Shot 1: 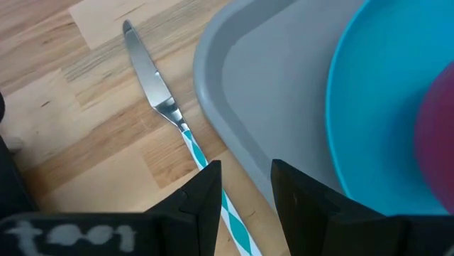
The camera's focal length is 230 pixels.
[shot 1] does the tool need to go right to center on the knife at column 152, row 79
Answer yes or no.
no

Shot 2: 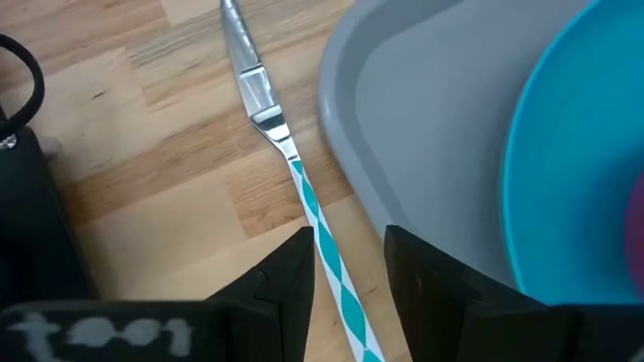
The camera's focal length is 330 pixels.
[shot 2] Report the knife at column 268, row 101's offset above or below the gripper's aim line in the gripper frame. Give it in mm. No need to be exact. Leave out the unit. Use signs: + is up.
+36

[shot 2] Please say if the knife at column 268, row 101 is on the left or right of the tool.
left

